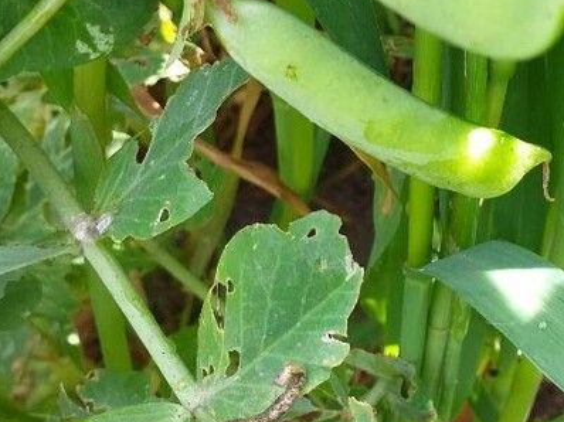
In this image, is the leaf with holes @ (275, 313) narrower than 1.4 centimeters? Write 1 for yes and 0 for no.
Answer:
0
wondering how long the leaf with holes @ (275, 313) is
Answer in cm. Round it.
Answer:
4
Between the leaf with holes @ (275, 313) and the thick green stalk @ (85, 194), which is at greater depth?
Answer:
thick green stalk
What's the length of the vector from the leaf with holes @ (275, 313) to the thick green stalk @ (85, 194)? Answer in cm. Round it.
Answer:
7
